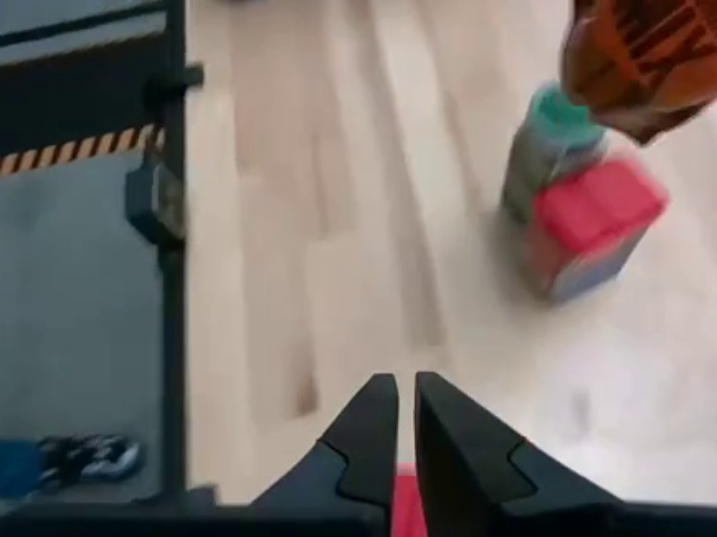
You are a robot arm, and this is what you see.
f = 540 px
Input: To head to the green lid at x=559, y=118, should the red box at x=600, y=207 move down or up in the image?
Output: Up.
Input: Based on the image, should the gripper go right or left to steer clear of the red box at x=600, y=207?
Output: Left.
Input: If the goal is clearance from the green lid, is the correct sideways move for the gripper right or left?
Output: Left.
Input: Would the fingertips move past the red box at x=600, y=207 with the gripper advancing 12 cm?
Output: No.
